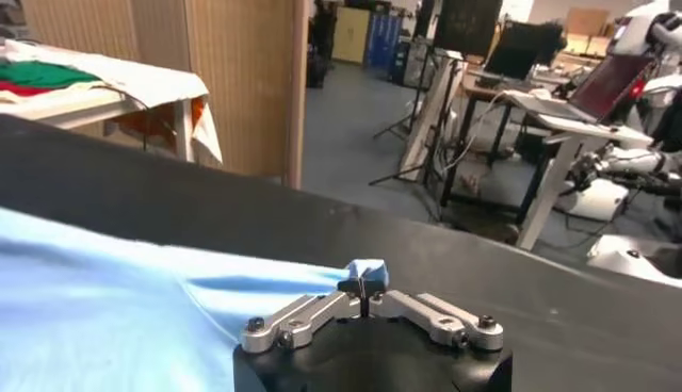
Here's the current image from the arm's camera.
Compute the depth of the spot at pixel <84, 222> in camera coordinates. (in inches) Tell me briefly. Roughly 16.1 in from the viewpoint.
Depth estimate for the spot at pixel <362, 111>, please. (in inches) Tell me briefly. It's roughly 158.4 in from the lens.
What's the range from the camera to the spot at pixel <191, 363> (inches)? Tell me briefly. Roughly 10.7 in.
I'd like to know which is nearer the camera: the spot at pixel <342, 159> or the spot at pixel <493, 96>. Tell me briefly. The spot at pixel <493, 96> is closer to the camera.
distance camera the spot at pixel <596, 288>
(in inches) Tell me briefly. 16.8 in.
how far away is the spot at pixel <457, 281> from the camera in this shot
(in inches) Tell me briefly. That's 15.9 in.
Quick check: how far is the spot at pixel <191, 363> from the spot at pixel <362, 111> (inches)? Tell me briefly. Best guess: 155.3 in.
